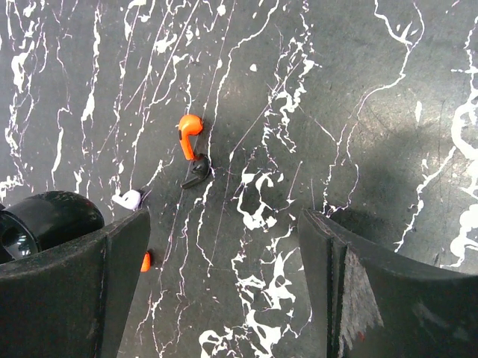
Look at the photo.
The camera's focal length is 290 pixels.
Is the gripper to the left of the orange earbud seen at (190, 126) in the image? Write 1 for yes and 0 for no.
0
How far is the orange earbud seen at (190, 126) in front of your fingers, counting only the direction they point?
Approx. 81mm
